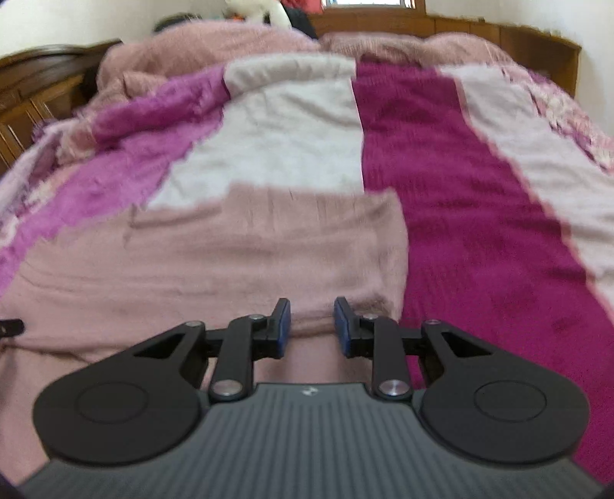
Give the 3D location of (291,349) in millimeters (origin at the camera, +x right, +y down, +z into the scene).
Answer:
(-12, 66, 159)

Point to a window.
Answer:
(368, 0)

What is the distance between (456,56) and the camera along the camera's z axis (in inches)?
23.73

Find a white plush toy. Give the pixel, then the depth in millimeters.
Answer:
(257, 9), 1657 millimeters

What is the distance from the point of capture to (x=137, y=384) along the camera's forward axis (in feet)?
0.165

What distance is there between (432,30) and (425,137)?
6.750 ft

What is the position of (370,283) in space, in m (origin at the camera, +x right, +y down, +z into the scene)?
(0.038, 0.030, 0.181)

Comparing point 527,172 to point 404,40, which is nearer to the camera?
point 527,172

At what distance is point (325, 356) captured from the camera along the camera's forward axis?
152 millimetres

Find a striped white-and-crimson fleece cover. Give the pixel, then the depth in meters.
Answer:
(441, 184), 0.265 meters

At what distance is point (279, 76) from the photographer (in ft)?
1.734

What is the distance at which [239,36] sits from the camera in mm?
903

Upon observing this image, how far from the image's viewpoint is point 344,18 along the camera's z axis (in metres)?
1.699

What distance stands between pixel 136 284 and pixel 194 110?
51.1 cm

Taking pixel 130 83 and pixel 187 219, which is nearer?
pixel 187 219

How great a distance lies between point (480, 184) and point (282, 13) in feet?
7.045

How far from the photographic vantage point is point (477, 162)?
29.1 centimetres

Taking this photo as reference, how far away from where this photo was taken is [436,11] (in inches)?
70.27

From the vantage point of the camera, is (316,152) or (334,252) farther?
(316,152)

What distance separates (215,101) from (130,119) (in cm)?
21.8
